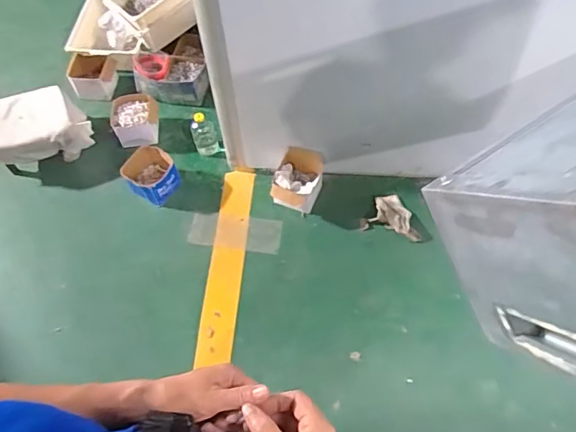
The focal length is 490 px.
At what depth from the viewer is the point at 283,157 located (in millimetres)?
1584

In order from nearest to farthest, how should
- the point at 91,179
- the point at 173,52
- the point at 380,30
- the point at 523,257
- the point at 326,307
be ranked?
the point at 523,257 → the point at 380,30 → the point at 326,307 → the point at 91,179 → the point at 173,52

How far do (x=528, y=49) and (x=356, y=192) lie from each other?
2.084 ft

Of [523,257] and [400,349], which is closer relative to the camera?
[523,257]

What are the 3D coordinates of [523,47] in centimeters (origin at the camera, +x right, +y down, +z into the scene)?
(57.0, -40.9, 120.4)

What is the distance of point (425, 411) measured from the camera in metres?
1.345

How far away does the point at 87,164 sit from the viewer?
1738 mm

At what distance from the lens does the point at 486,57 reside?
124.8 centimetres

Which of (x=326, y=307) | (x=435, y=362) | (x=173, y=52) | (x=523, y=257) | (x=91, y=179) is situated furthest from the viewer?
(x=173, y=52)

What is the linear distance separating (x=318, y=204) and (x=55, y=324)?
0.887m

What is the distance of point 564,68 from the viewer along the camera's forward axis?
1.221 metres

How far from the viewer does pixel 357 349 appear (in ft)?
4.755

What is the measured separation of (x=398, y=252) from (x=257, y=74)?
2.283ft

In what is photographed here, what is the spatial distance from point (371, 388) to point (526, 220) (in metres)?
0.927

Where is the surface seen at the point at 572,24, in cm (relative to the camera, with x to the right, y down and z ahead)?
(64.8, -43.8, 113.5)

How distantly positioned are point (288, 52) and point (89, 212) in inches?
34.01

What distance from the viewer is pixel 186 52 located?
1903 millimetres

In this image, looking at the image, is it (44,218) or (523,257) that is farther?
(44,218)

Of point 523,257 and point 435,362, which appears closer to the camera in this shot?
point 523,257

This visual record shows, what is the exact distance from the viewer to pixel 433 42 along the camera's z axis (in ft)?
4.012

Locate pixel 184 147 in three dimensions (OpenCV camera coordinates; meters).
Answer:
(-0.372, -0.246, 1.775)

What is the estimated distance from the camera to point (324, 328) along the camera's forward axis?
1.505m

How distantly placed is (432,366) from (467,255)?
74.3cm
